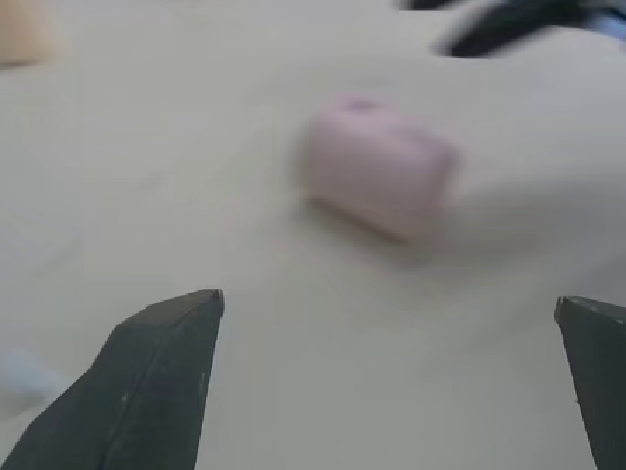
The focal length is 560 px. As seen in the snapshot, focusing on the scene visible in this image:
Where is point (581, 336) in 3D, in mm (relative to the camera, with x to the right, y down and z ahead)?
(46, 17, 90)

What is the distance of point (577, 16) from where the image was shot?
0.310 m

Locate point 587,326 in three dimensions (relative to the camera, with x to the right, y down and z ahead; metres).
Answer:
(0.046, 0.015, 0.089)

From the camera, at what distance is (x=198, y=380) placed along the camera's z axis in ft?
0.279

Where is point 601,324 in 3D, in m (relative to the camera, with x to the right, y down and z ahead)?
(0.046, 0.014, 0.083)

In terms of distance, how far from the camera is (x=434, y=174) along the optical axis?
0.343 meters

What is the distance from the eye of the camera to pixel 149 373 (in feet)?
0.222

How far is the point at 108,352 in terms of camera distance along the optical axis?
0.235 feet

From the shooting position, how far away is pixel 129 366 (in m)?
0.069

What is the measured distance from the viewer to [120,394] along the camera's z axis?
0.211 feet

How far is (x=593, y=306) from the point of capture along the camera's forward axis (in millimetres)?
90

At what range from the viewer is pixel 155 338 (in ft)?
0.241
